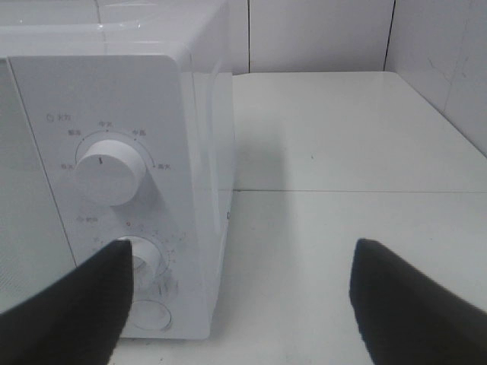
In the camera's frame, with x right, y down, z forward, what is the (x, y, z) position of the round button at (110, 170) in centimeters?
(-7.6, 0.2, 21.8)

